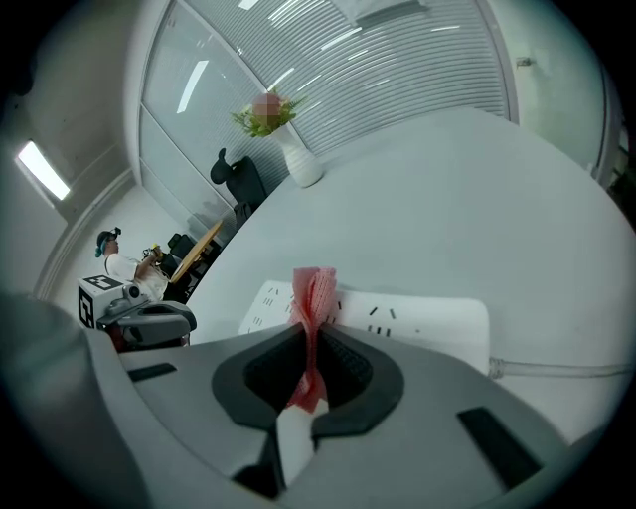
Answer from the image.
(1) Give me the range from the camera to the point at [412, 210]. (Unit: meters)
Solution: Depth: 0.184 m.
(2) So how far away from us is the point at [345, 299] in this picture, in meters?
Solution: I'd say 0.127 m.
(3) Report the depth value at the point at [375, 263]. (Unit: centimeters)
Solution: Around 16.8 cm.
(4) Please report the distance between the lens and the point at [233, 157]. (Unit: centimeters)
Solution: Approximately 101.0 cm.
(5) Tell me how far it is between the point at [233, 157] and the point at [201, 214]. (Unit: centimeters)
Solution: Roughly 141.8 cm.
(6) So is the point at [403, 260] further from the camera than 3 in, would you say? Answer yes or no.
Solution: Yes
